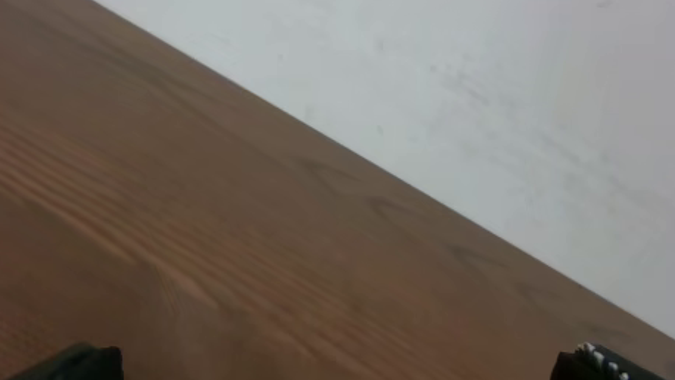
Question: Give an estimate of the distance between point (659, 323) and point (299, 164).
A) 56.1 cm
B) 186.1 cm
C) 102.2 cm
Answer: A)

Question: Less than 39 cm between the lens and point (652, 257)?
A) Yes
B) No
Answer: B)

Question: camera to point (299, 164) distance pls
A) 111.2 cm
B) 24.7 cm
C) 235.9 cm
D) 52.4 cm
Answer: D)

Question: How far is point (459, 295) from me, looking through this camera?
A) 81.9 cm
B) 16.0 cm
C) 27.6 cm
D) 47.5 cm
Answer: D)

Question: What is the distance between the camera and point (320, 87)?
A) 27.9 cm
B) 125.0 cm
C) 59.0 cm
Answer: C)

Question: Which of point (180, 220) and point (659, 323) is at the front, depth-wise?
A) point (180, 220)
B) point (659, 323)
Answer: A)

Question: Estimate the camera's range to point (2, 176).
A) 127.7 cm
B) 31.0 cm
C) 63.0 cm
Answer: B)

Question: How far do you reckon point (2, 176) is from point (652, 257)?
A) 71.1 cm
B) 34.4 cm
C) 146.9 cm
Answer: A)

